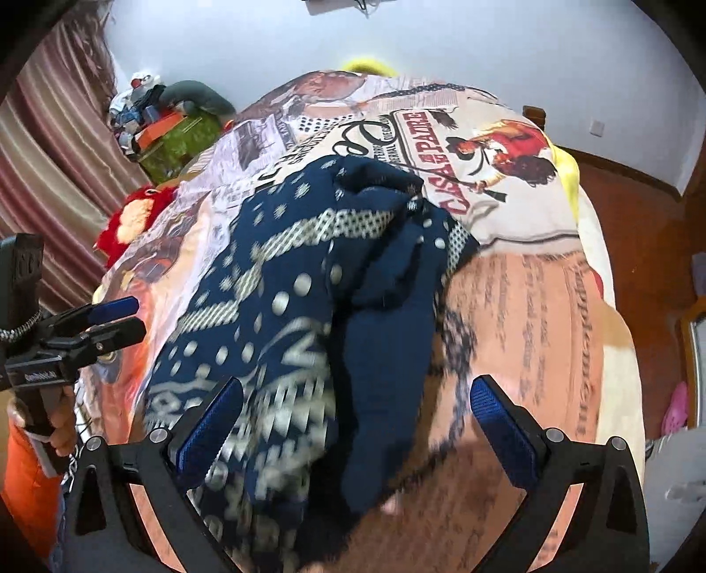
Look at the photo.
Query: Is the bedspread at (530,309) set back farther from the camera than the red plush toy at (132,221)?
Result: no
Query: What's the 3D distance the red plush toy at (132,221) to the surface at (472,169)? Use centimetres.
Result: ~78.0 centimetres
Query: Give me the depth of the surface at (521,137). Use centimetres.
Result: ~29.2 centimetres
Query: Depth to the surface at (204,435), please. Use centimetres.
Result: ~6.8 centimetres
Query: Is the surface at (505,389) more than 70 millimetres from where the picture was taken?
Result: yes
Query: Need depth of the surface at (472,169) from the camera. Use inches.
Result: ~11.5 inches
